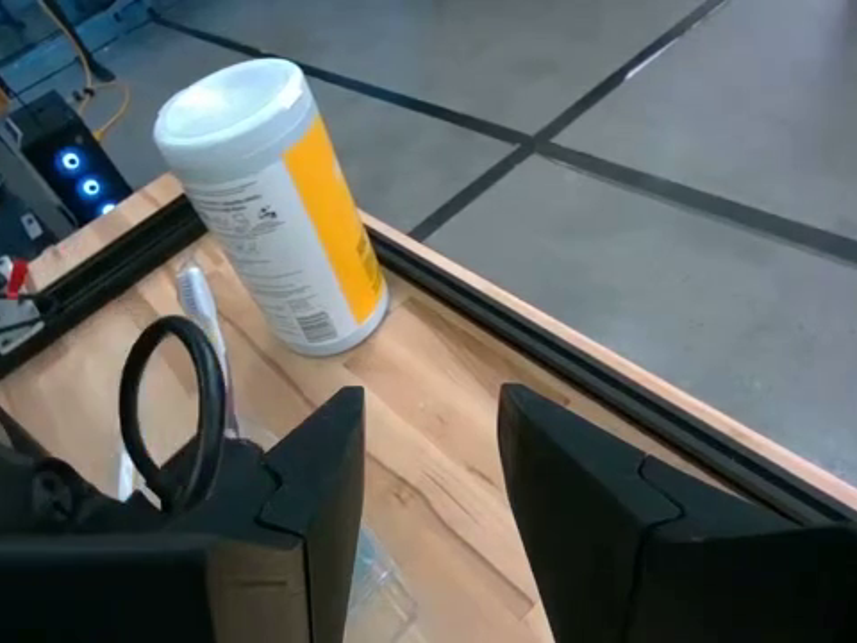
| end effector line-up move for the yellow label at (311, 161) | 0.060 metres left / 0.017 metres up |
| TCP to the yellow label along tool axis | 0.294 metres |
